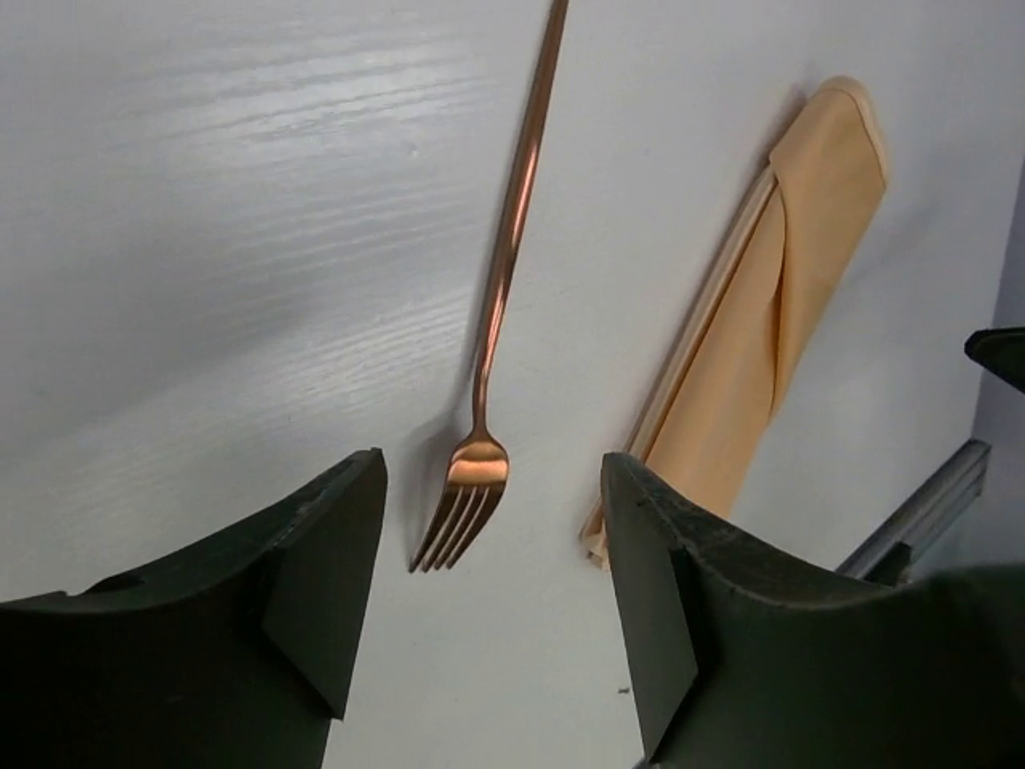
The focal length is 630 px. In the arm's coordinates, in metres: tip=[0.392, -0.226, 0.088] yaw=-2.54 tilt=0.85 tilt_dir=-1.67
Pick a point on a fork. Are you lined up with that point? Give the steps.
Fork: pixel (478, 465)
Where the gripper would land, going straight down: (366, 393)
Gap right in the picture: about 0.036 m
Gap up in the picture: about -0.031 m
Picture right, in the arm's axes = (cos(yaw), sin(yaw)) = (cos(-2.54), sin(-2.54)) = (-0.824, -0.566)
Picture up, in the arm's axes = (-sin(yaw), cos(yaw)) = (0.566, -0.824)
Move = gap right * picture right + gap up * picture up = 0.036 * (-0.824, -0.566) + (-0.031) * (0.566, -0.824) = (-0.047, 0.005) m
Goal = tip + move = (0.392, -0.226) + (-0.047, 0.005) = (0.345, -0.221) m
Length of the move = sqrt((-0.047)^2 + 0.005^2) = 0.047 m
Lined up (within 0.02 m)? 0.047 >= 0.02, so no
